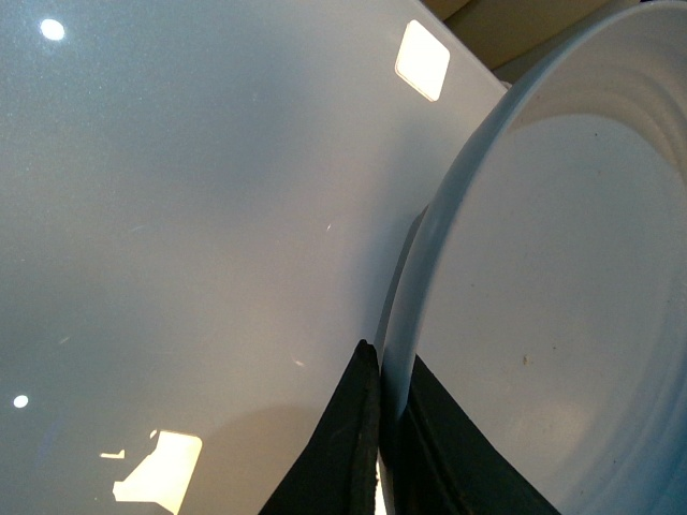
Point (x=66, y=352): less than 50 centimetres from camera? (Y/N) Y
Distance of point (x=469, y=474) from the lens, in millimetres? The camera is 64 millimetres from point (x=469, y=474).
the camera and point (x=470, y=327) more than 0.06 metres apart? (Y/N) Y
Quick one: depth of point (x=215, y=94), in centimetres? I'd say 37.8 centimetres.
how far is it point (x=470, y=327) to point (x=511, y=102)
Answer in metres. I'd say 0.062 metres.
